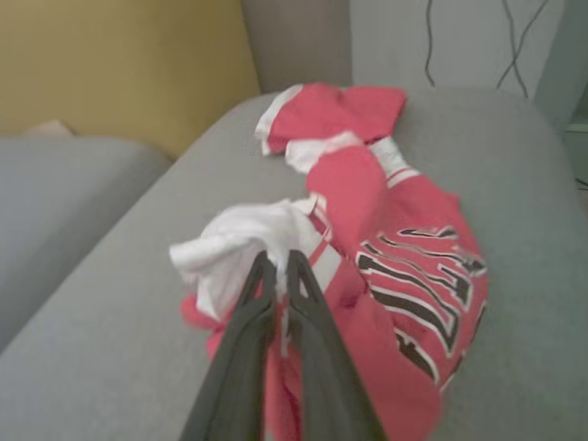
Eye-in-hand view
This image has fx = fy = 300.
Q: For this image, determine the depth of the spot at (226,126). Answer in m. Round it. Tell me briefly.
A: 0.51 meters from the camera.
Q: is the spot at (516,312) closer than 0.096 meters to the camera
A: No.
Q: Please tell me the depth of the spot at (132,161) as seen from the camera. Answer in m. Round it. Tell me briefly.
A: 0.56 meters from the camera.
